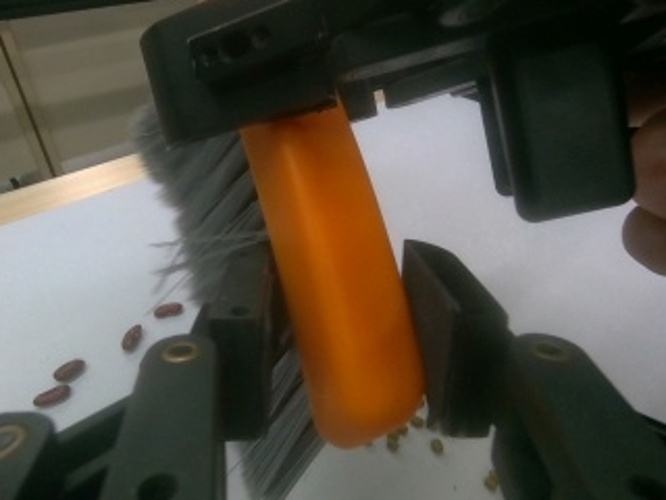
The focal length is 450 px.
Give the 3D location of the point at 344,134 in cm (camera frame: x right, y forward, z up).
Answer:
(0.2, 10.5, 2.7)

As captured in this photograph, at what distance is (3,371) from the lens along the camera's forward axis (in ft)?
0.713

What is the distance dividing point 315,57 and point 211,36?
20mm

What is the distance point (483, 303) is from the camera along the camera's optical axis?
7.8 centimetres

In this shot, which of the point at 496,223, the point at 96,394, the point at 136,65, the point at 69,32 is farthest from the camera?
the point at 136,65

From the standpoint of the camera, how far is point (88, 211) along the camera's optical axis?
0.336m

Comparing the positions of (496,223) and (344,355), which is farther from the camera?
(496,223)

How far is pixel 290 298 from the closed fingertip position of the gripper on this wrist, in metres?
0.026

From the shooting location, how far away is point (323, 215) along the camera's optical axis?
0.285 ft

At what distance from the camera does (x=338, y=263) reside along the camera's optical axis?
85 millimetres

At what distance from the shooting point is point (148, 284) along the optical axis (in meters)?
0.273

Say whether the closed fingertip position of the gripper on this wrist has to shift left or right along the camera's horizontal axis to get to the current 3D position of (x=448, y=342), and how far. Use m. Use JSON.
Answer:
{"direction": "right", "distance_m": 0.019}

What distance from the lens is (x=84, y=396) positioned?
0.209m

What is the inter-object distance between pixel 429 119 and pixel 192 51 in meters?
0.434

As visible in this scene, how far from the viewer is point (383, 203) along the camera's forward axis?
0.355m

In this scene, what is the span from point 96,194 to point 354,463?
333mm

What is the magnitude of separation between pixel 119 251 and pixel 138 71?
1.254 meters

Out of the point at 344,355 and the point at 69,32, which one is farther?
the point at 69,32

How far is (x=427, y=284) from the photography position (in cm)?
8.7

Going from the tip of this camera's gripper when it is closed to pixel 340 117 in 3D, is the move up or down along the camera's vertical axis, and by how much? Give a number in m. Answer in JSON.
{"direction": "up", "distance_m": 0.039}

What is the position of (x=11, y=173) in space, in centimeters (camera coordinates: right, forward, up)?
(-91.6, 120.9, 21.7)

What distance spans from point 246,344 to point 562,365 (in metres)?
0.047

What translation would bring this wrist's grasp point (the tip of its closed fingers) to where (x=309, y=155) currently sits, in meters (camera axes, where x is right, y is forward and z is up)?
(-0.006, -0.011, 0.029)

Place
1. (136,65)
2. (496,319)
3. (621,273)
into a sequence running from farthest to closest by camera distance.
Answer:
1. (136,65)
2. (621,273)
3. (496,319)

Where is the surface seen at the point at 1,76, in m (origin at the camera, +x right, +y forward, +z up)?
(-0.866, 1.103, 0.454)

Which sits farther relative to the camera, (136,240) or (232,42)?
(136,240)

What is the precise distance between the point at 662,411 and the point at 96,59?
146.5 centimetres
